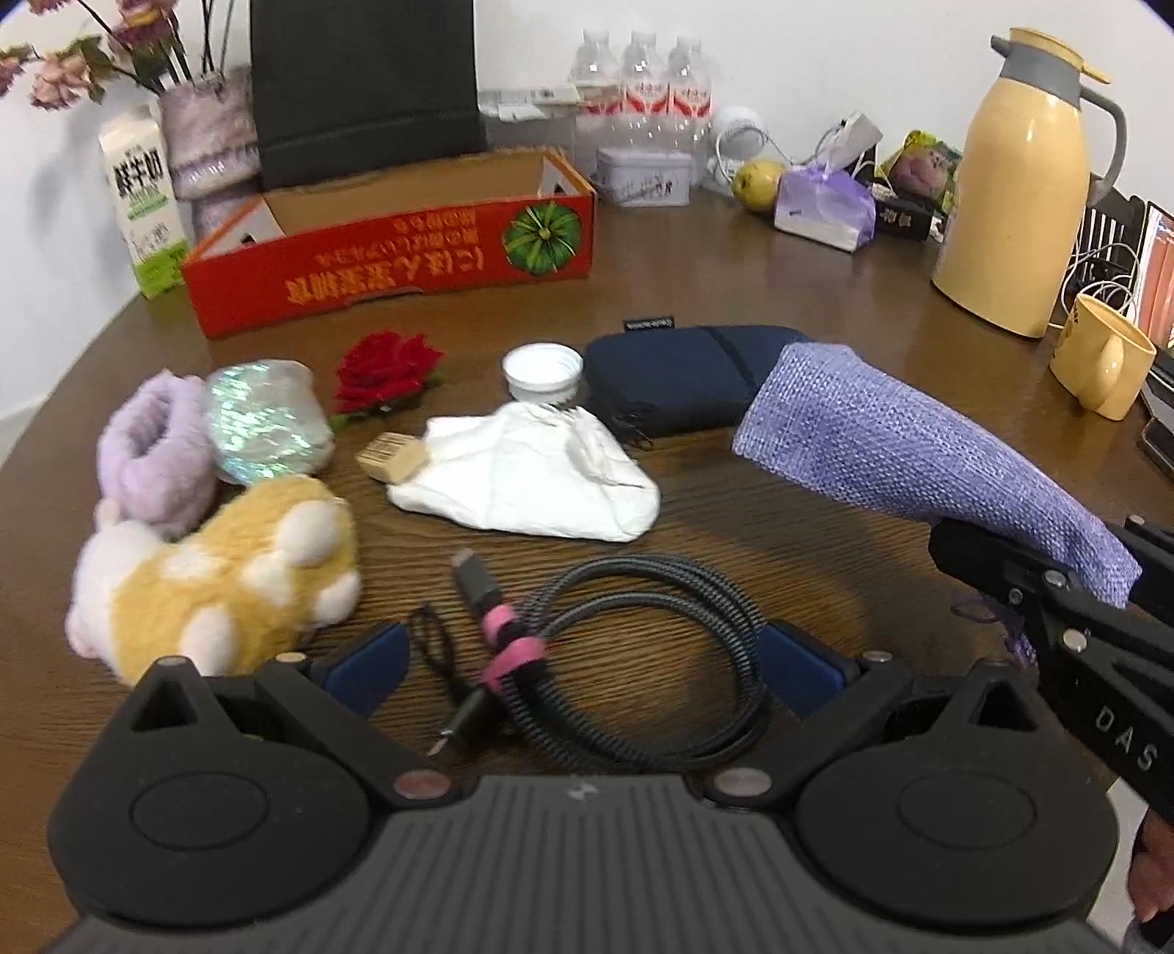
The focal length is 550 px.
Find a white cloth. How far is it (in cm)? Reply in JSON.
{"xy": [527, 468], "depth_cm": 23.1}
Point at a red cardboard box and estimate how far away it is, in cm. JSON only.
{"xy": [491, 216], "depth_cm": 35.6}
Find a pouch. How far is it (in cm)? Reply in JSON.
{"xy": [658, 382], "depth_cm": 25.3}
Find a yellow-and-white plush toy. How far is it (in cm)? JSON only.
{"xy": [226, 597], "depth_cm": 13.4}
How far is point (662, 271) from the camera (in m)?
0.428
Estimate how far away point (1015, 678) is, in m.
0.073
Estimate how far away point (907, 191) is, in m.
0.674
